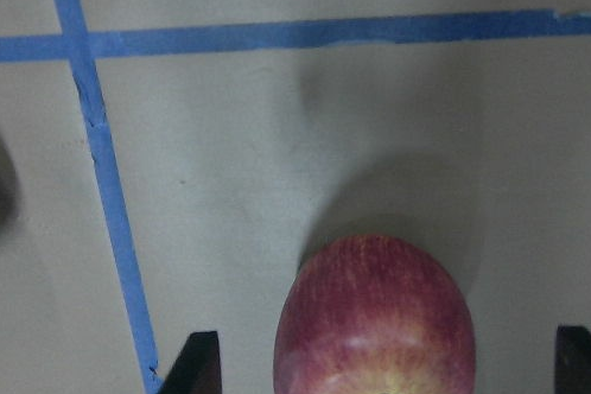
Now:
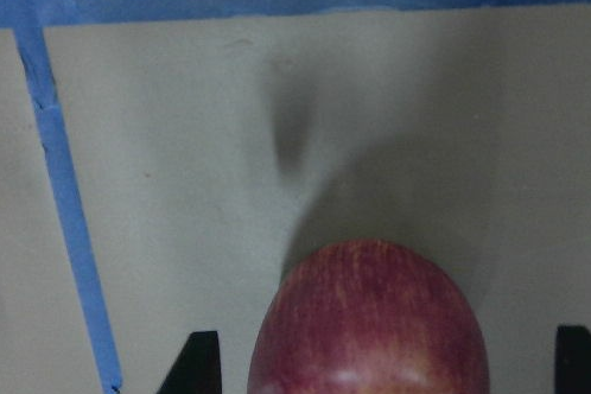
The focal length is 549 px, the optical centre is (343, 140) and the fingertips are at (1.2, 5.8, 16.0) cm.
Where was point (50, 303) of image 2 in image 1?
[96, 294]
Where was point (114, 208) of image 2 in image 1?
[153, 210]
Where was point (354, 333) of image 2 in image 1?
[363, 307]
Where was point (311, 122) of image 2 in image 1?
[322, 136]
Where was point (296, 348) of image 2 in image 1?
[315, 320]
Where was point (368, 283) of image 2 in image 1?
[373, 268]
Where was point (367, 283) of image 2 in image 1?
[372, 268]
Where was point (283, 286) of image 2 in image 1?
[301, 274]
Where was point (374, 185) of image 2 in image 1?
[376, 189]
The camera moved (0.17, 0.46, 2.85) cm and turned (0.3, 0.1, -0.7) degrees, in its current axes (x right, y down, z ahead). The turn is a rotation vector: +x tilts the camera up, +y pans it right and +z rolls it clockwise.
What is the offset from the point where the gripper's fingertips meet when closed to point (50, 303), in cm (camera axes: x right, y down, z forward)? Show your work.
In image 1: (96, 294)
Lens distortion: small
With the camera's turn undone = (96, 294) rotated by (-0.3, -0.1, 0.7) degrees = (93, 294)
Parallax in x = 93 - 50 = 43 px
Pixels from centre = 93 - 343 = -250 px
Depth = (focal length * move right - pixels from centre * move ahead) / parallax = (549 * 0.17 - (-250) * 2.85) / 43 = (93.33 - (-712.5)) / 43 = 805.83 / 43 = 18.7 cm
Right of the camera = (x - centre x) * depth / focal length = (50 - 343) * 18.7 / 549 = -10.0 cm
Down from the camera = (y - centre y) * depth / focal length = (303 - 140) * 18.7 / 549 = 5.6 cm
From the fingertips = (right, down, depth) - fingertips = (-10.0, 5.6, 18.7) - (1.2, 5.8, 16.0) = (-11.2, -0.2, 2.7) cm
Between the fingers? no
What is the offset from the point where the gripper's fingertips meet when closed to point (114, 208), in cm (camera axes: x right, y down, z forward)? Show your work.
In image 1: (153, 210)
Lens distortion: small
With the camera's turn undone = (153, 210) rotated by (-0.3, -0.1, 0.7) degrees = (151, 211)
Parallax in x = 151 - 114 = 37 px
Pixels from centre = 151 - 343 = -192 px
Depth = (focal length * move right - pixels from centre * move ahead) / parallax = (549 * 0.17 - (-192) * 2.85) / 37 = (93.33 - (-547.2)) / 37 = 640.53 / 37 = 17.3 cm
Right of the camera = (x - centre x) * depth / focal length = (114 - 343) * 17.3 / 549 = -7.2 cm
Down from the camera = (y - centre y) * depth / focal length = (208 - 140) * 17.3 / 549 = 2.1 cm
From the fingertips = (right, down, depth) - fingertips = (-7.2, 2.1, 17.3) - (1.2, 5.8, 16.0) = (-8.4, -3.7, 1.3) cm
Between the fingers? no
